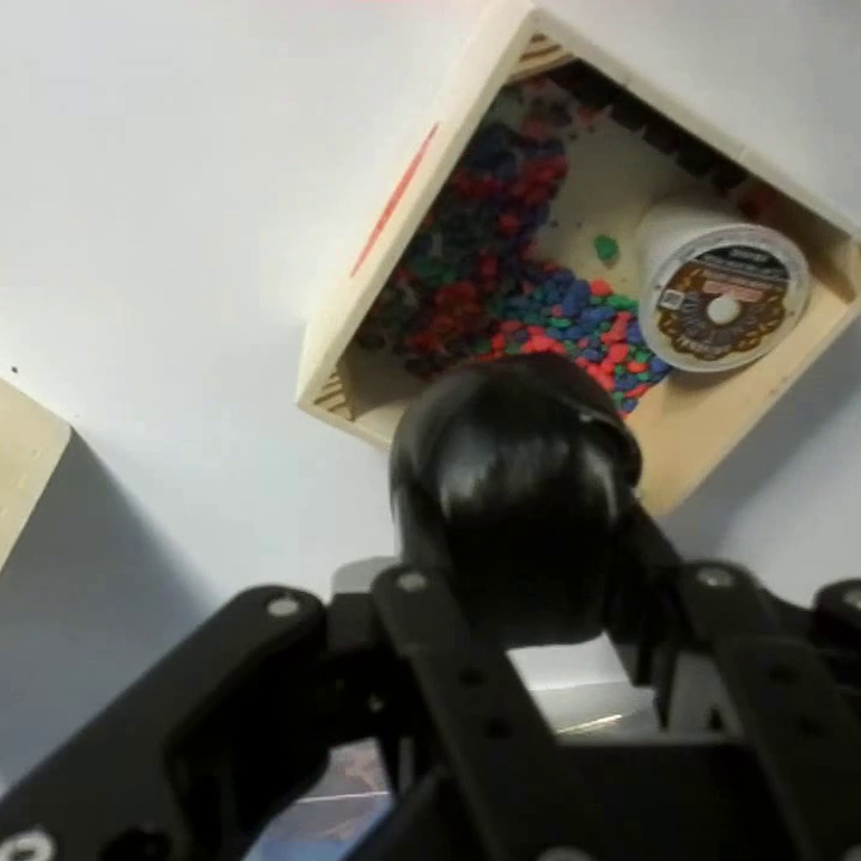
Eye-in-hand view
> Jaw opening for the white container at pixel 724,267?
2 inches
